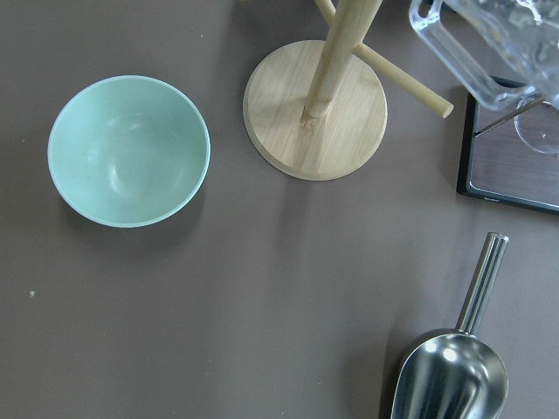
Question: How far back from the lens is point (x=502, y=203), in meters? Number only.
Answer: 0.428

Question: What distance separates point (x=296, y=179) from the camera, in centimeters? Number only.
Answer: 41.2

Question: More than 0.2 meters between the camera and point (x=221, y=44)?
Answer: yep

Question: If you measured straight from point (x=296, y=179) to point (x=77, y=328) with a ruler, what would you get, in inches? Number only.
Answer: 9.9

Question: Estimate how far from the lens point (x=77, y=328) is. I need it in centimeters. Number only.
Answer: 37.1

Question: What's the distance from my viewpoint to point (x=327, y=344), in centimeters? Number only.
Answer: 38.9

